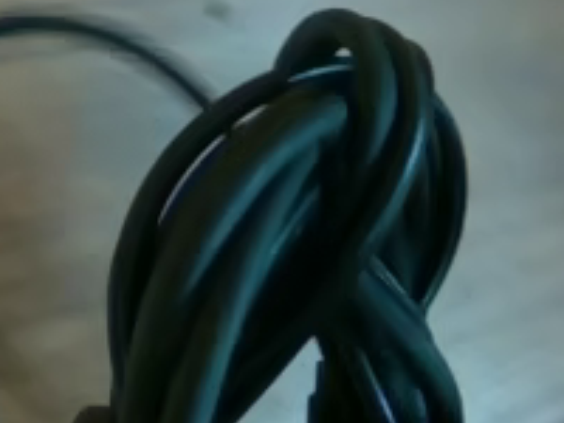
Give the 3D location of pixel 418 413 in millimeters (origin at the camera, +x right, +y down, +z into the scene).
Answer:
(19, 28, 137)

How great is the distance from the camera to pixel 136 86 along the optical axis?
0.231 metres

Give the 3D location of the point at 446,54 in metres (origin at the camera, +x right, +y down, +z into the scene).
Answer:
(0.051, -0.050, 0.298)

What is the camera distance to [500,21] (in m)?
0.312

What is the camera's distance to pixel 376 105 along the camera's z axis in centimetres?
11.3

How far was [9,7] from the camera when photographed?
0.687ft

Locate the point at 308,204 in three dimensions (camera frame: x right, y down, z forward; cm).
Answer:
(0.3, -0.1, 10.8)

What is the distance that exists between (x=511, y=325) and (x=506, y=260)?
2.2 cm

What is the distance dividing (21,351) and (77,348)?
0.048ft

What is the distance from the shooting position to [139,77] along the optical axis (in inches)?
9.13

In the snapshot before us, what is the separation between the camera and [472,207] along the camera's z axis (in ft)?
1.015

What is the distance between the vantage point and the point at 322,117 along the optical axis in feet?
0.354

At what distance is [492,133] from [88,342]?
156mm

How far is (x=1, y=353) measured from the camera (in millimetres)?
215

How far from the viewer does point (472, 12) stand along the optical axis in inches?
11.97
